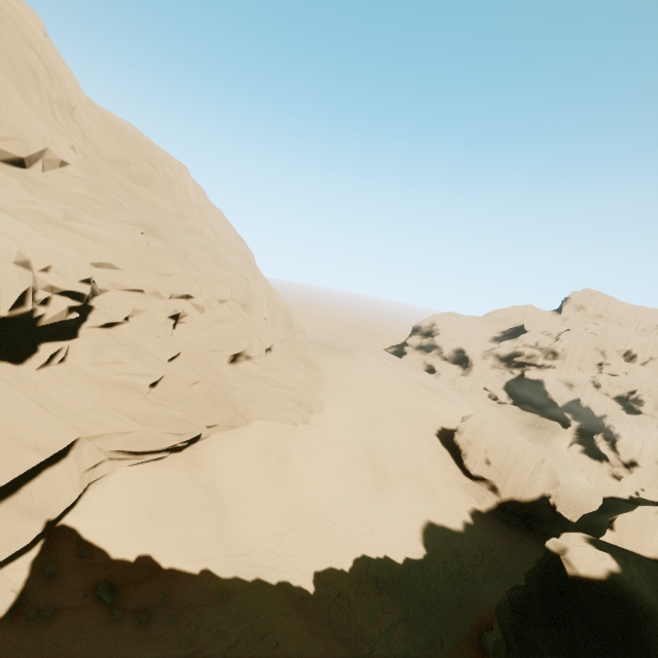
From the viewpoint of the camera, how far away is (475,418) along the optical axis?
32562 millimetres

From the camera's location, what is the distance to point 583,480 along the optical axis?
37.1 m

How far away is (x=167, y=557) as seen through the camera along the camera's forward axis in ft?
44.0

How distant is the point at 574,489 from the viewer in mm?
35188

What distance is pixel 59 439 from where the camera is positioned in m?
10.7

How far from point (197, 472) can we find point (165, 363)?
5848 mm

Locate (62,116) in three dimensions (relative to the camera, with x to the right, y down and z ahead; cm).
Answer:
(-1518, -1208, 1872)

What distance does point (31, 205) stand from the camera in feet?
44.6

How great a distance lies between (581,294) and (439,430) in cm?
5986

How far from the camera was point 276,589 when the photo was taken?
49.3ft

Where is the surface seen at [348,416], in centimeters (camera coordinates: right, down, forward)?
(180, 832, 3112)

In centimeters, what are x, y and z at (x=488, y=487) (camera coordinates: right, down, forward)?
(1399, 1390, 2880)

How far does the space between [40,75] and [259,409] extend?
2213cm

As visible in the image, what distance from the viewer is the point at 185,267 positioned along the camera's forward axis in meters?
18.9

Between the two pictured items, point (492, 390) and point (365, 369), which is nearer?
point (365, 369)

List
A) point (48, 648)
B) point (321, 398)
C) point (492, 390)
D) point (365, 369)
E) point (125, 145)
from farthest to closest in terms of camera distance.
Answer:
point (492, 390)
point (365, 369)
point (321, 398)
point (125, 145)
point (48, 648)

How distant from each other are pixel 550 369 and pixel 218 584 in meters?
65.7

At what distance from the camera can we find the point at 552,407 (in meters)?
54.5

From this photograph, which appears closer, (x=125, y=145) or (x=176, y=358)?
(x=176, y=358)

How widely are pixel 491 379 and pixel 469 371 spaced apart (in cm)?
529

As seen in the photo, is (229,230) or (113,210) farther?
(229,230)

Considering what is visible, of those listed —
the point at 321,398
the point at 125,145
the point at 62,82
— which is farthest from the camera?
the point at 321,398

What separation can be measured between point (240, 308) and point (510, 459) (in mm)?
26708
